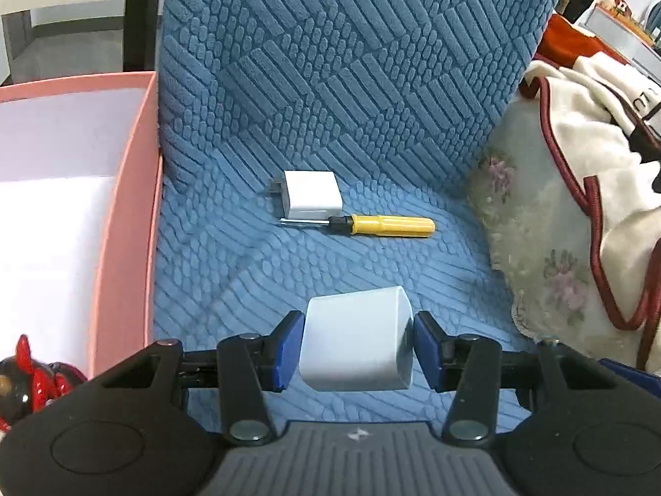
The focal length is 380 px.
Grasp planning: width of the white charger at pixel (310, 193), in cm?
approx. 5.9 centimeters
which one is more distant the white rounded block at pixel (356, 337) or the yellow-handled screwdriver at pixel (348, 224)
the yellow-handled screwdriver
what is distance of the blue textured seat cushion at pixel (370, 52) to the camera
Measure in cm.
approx. 32.9 centimeters
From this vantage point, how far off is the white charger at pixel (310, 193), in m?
approx. 0.375 meters
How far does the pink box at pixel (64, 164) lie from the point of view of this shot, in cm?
approx. 30.0 centimeters
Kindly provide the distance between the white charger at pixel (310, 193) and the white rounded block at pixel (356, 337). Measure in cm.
approx. 25.9 centimeters
